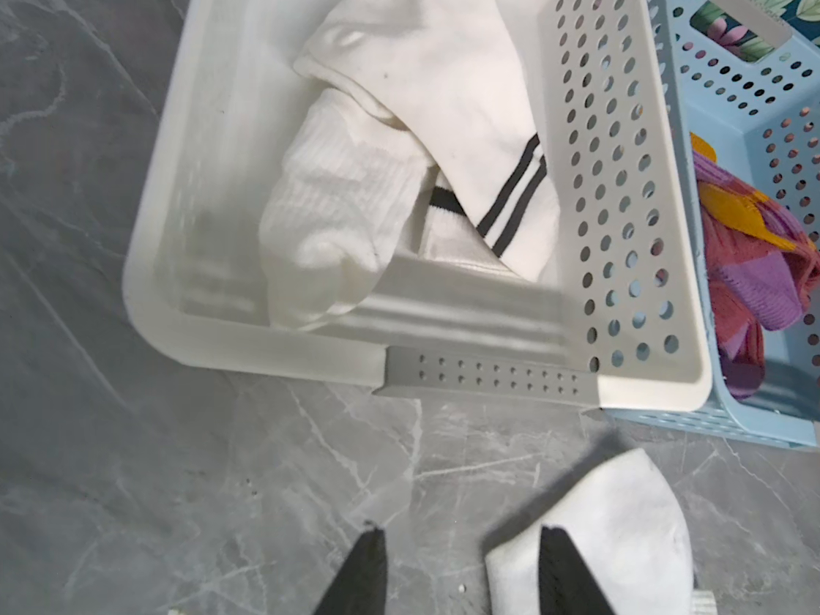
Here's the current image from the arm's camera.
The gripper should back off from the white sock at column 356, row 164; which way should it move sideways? right
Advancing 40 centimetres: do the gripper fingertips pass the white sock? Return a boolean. true
